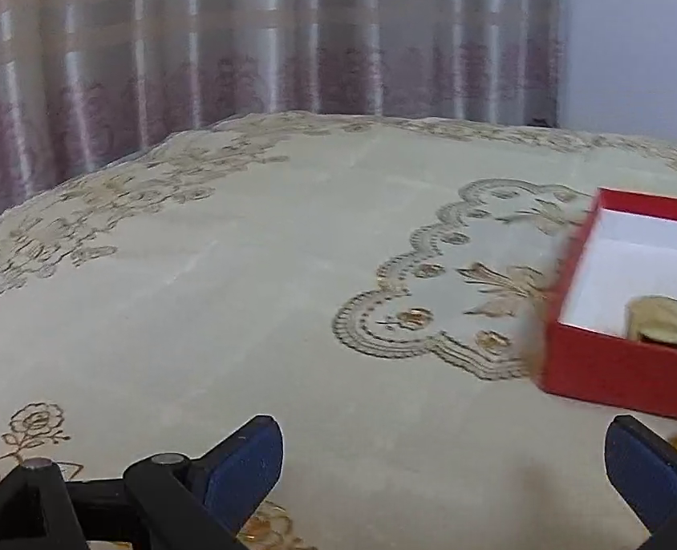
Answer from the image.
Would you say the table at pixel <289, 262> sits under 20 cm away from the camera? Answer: no
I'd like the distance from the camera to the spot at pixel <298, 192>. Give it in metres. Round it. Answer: It's about 0.49 m away.
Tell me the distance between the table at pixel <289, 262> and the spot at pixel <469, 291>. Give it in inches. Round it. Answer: About 4 in apart.
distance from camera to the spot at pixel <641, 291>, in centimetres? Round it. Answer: 30 cm or so.
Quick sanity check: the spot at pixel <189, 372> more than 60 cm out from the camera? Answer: no
